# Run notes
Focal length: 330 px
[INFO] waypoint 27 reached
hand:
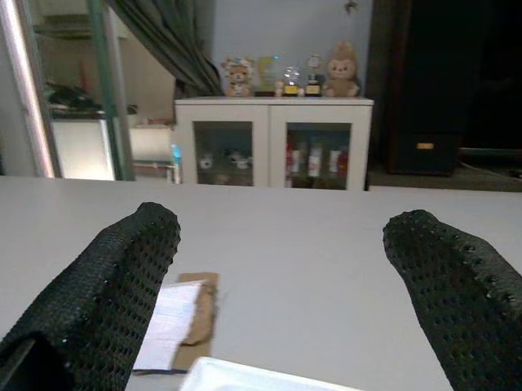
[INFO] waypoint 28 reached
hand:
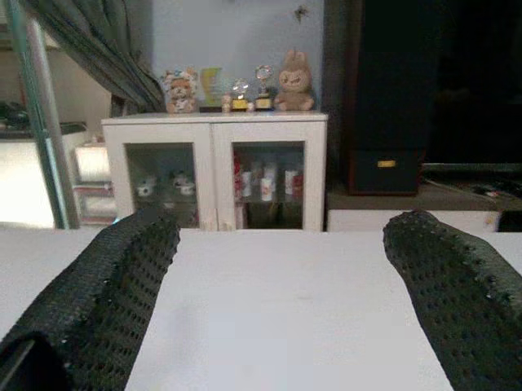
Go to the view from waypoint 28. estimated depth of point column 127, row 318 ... 7.1 centimetres.
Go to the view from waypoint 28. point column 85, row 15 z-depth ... 111.2 centimetres.
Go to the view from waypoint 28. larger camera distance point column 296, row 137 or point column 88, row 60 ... Point column 88, row 60.
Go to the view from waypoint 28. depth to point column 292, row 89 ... 112.4 centimetres.
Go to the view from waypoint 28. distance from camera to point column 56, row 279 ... 6.5 centimetres.
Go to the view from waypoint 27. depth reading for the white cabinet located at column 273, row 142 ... 114.1 centimetres.
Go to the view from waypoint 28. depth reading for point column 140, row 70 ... 116.7 centimetres.
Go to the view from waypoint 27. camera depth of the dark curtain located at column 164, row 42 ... 129.7 centimetres.
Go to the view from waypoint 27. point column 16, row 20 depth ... 132.0 centimetres.
